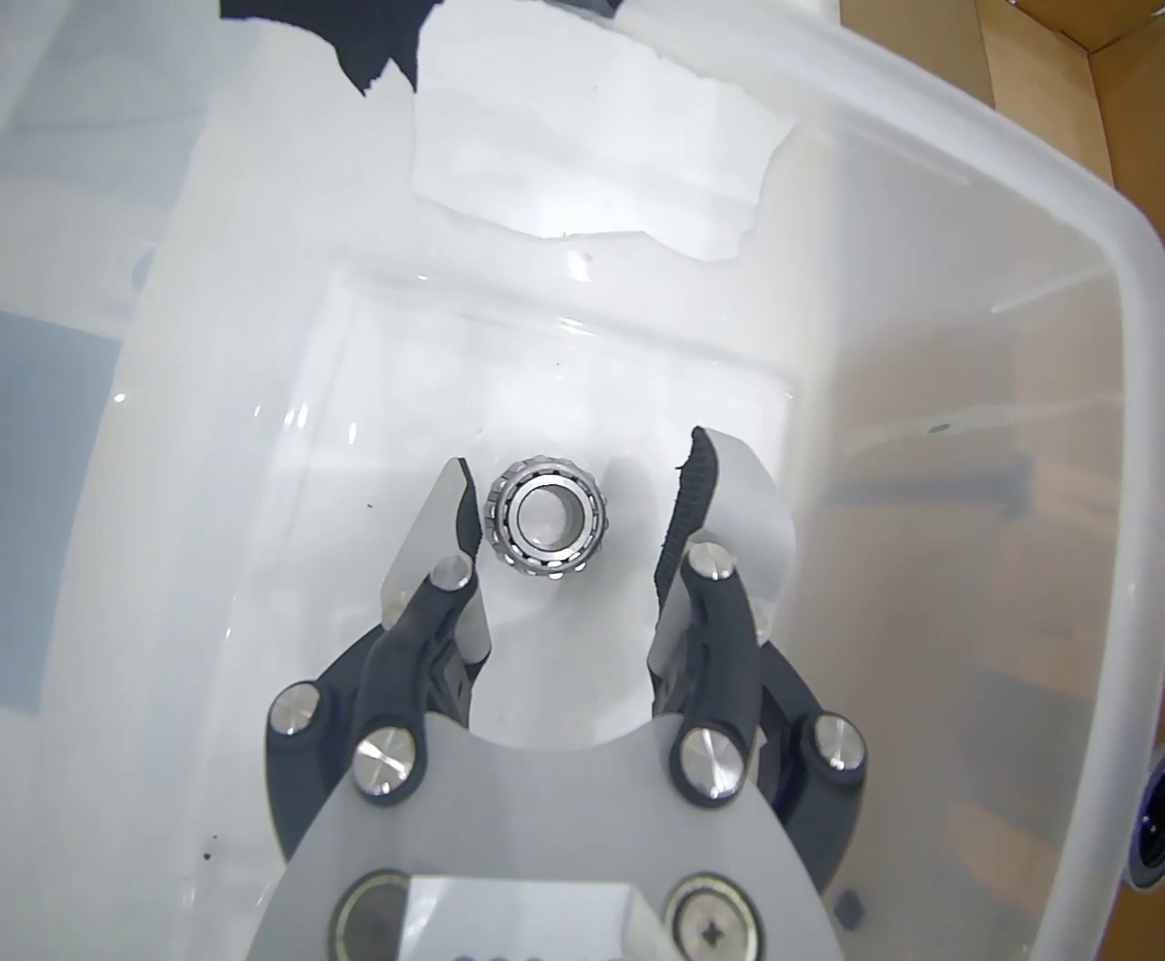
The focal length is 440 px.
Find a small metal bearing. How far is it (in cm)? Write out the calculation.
Position in the image: (543, 509)
Opposite edges: (488, 494), (602, 538)
Span in the image = sqrt((602 - 488)^2 + (538 - 494)^2) = 122 px
Physical span: about 3.8 cm
Distance = focal length * physical span / span in the image = 440 * 3.8 / 122 = 13.7 cm
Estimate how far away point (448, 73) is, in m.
0.074
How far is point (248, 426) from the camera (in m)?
0.131
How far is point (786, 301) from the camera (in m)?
0.121
